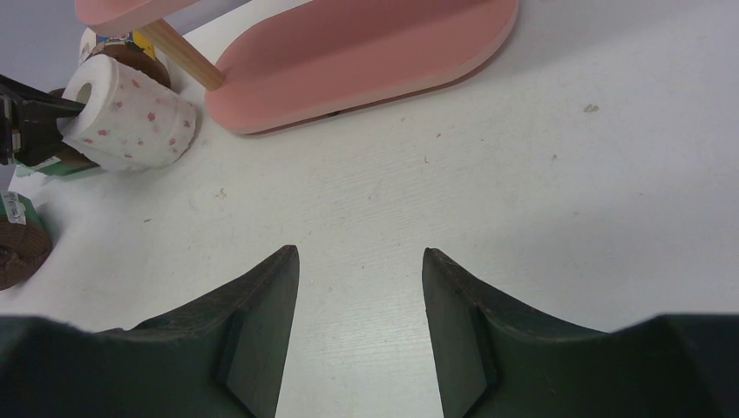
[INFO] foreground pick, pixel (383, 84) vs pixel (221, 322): pixel (221, 322)
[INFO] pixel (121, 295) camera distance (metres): 0.465
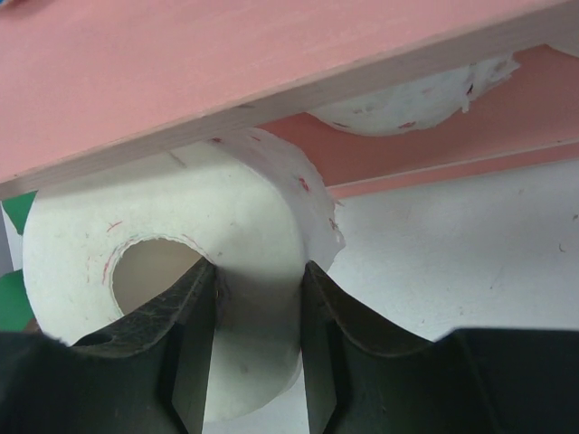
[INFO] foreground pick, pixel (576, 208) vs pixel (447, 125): pixel (447, 125)
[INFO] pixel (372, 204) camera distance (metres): 0.418
